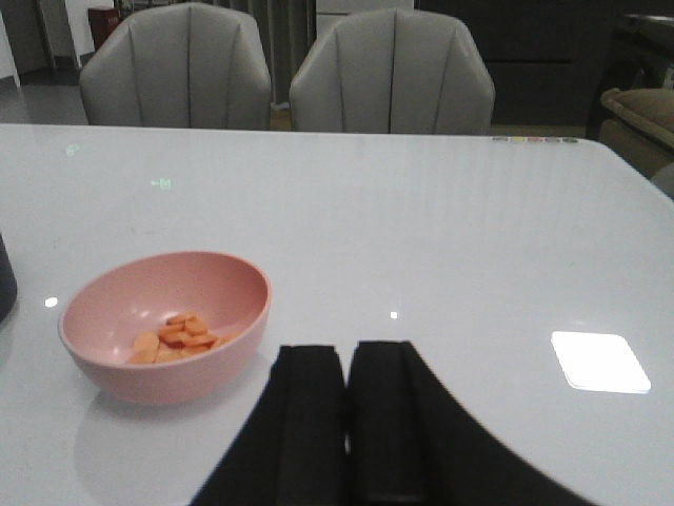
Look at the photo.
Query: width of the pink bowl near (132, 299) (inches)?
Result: 4.9 inches
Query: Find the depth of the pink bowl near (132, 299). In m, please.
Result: 0.376 meters
